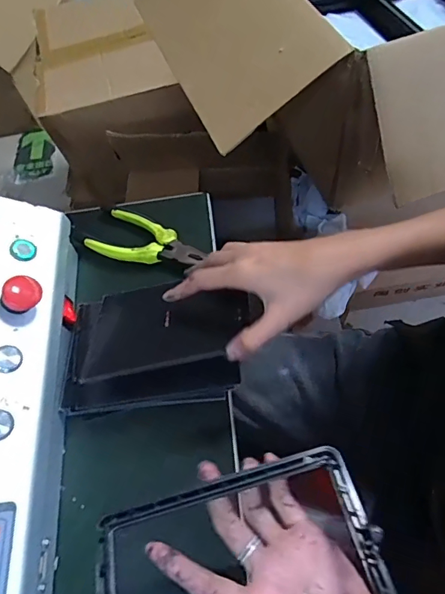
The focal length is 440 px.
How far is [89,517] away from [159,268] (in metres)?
0.243

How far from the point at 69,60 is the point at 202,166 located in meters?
0.392

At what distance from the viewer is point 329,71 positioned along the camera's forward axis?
0.460 metres

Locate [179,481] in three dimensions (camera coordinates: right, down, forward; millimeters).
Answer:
(-33, 157, 409)

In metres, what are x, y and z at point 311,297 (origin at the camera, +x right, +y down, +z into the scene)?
(0.073, -0.001, 0.343)

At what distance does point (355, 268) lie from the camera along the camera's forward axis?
0.341 m

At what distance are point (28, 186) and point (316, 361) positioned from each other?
1.365 m

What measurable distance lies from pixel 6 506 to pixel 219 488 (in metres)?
0.146

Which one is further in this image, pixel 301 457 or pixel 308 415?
pixel 308 415

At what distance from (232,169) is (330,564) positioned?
794 millimetres

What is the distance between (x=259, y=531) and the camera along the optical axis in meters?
0.324

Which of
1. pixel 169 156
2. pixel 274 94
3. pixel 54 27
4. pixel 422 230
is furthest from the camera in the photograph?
pixel 54 27

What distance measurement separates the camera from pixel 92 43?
39.01 inches

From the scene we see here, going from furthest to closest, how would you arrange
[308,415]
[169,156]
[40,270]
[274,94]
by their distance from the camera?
[169,156], [308,415], [274,94], [40,270]

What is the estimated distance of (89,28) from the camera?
40.79 inches

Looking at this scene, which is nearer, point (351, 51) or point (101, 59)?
point (351, 51)

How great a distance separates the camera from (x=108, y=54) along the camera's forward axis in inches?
39.46

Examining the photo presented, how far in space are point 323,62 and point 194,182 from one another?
0.569 m

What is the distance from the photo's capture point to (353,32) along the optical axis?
54.3cm

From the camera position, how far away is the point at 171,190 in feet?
3.352

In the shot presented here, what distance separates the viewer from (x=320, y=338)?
0.584 m

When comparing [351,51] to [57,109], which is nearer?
[351,51]

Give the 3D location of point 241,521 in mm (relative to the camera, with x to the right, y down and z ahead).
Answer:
(16, 152, 323)
